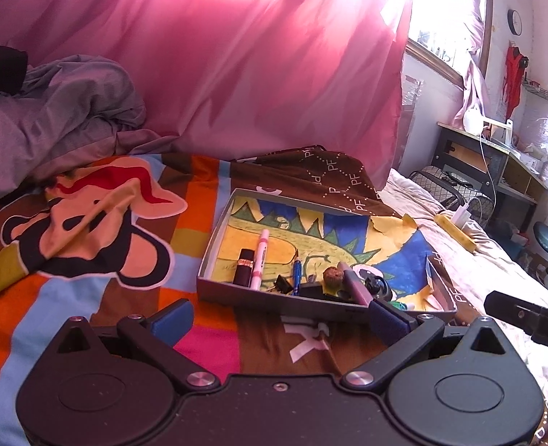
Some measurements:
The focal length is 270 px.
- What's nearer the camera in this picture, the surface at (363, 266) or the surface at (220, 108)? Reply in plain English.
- The surface at (363, 266) is in front.
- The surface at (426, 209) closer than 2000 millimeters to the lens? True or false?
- true
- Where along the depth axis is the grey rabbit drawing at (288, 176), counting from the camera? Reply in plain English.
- I can't answer that: there isn't a grey rabbit drawing in the photo.
